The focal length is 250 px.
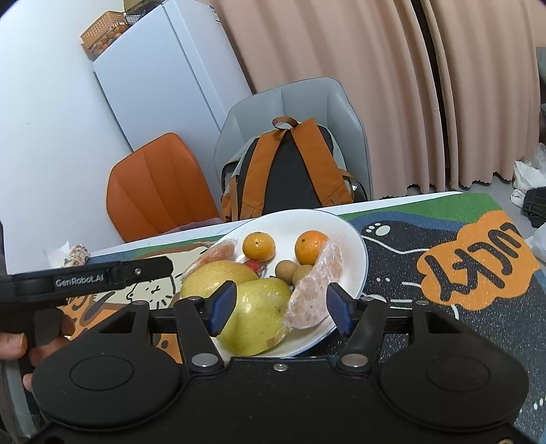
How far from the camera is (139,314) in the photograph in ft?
0.258

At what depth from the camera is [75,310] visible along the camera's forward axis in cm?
40.3

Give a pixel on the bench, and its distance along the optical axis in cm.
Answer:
[392, 202], 33.8 cm

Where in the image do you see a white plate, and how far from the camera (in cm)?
(355, 239), 24.9 cm

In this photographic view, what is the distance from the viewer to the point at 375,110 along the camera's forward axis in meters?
1.200

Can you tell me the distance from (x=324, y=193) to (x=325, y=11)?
3.447 ft

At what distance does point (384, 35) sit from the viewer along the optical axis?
3.093ft

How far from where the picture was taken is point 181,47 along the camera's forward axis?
0.758 m

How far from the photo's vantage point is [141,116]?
37.65 inches

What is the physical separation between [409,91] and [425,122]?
0.201 m

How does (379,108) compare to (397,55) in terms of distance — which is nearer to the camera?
(397,55)

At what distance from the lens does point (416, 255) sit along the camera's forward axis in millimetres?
250

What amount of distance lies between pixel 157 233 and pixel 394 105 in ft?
4.452

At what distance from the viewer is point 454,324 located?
6.8cm

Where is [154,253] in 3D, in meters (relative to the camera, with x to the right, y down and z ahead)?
(-0.252, 0.056, 0.465)

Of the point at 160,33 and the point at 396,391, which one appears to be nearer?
the point at 396,391

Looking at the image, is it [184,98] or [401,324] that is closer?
[401,324]

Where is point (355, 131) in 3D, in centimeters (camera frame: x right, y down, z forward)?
(18.4, -23.0, 57.8)

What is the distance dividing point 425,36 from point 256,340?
148.9 cm
